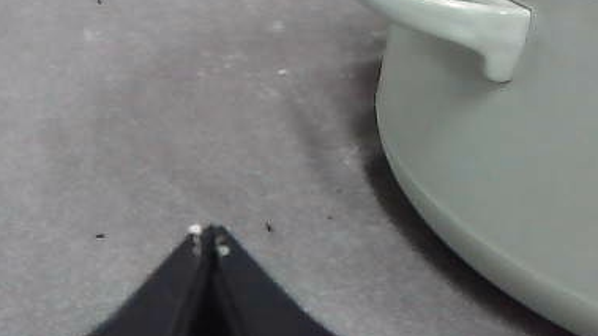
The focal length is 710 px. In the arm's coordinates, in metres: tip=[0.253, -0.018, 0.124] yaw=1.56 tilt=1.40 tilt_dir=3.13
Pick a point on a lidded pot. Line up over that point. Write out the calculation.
Lidded pot: at (553, 123)
Going straight down, the gripper lands: below the image
Gap right in the image ~ 0.102 m
Gap up in the image ~ 0.081 m
Image right, in the arm's axes = (cos(yaw), sin(yaw)) = (cos(1.56), sin(1.56)) = (0.011, 1.000)
Image up, in the arm's axes = (-sin(yaw), cos(yaw)) = (-1.000, 0.011)
Move = gap right * image right + gap up * image up = 0.102 * (0.011, 1.000) + 0.081 * (-1.000, 0.011) = (-0.080, 0.103) m
Goal = tip + move = (0.253, -0.018) + (-0.080, 0.103) = (0.173, 0.085) m
Distance to move = sqrt((-0.080)**2 + 0.103**2) = 0.130 m
Lined up already (within 0.02 m)? 0.130 >= 0.02, so no
